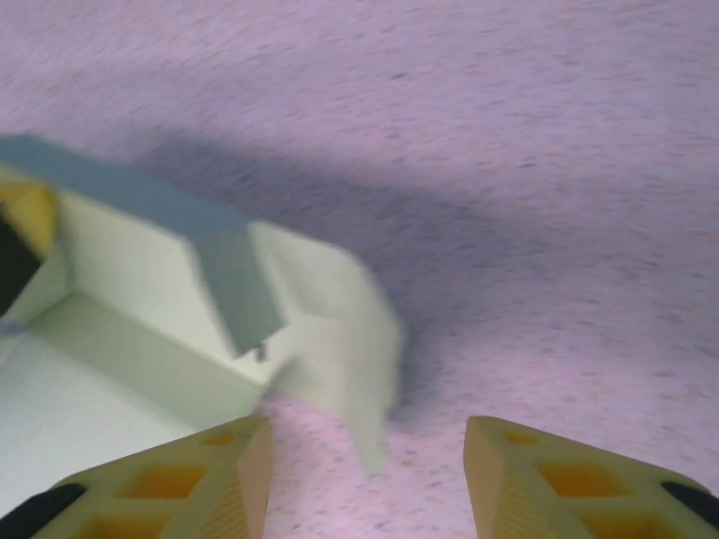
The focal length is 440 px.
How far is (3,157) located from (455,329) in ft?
0.743

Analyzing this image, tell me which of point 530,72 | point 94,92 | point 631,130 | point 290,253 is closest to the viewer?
point 290,253

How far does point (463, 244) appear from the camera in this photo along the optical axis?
243 mm

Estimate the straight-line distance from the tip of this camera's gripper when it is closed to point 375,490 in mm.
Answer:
148

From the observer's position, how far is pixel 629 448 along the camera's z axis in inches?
7.81

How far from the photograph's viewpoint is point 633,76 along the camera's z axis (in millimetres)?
243

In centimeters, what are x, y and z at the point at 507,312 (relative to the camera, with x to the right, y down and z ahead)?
(7.6, 2.0, 22.8)

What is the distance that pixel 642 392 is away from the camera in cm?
20.3

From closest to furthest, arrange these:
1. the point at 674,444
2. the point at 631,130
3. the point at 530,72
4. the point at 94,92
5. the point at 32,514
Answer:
the point at 32,514 → the point at 674,444 → the point at 631,130 → the point at 530,72 → the point at 94,92

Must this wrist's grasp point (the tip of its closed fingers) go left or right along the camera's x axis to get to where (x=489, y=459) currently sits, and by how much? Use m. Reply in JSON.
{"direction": "right", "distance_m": 0.021}

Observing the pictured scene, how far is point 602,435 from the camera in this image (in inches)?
7.97

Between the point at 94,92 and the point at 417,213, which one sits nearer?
the point at 417,213

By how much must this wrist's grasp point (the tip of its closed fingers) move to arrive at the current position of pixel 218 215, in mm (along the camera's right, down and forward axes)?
(-57, -58, 79)

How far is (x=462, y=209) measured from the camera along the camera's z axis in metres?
0.249

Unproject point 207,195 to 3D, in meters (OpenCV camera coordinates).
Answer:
(-0.104, -0.053, 0.296)

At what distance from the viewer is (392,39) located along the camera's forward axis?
11.47 inches

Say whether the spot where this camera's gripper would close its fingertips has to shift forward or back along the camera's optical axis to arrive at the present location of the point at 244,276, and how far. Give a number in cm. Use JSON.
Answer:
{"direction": "forward", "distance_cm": 7.5}

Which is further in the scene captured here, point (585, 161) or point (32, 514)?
point (585, 161)

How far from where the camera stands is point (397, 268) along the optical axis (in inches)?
9.80

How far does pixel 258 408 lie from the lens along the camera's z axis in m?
0.247

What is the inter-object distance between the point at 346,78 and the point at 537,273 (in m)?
0.177

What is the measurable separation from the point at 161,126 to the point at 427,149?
0.200m

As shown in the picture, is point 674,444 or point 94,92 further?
point 94,92

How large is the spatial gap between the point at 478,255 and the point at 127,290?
0.645ft

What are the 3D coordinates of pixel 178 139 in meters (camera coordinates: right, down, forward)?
(-0.132, -0.097, 0.316)

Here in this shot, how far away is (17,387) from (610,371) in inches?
12.38

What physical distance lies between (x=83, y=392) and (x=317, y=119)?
0.702 ft
